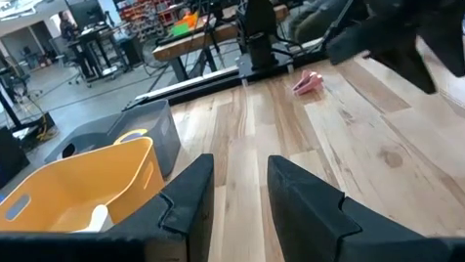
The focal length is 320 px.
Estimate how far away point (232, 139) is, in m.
0.534
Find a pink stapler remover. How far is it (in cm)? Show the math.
Position in the image: (312, 81)
Endpoints: (296, 84), (321, 77)
Apparent size = √((321 − 296)² + (84 − 77)²) = 26 px
Physical size ≈ 4.8 cm
Depth = focal length × physical size / apparent size = 320 × 4.8 / 26 = 59.1 cm
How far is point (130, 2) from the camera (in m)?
4.822
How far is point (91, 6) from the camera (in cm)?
480.6
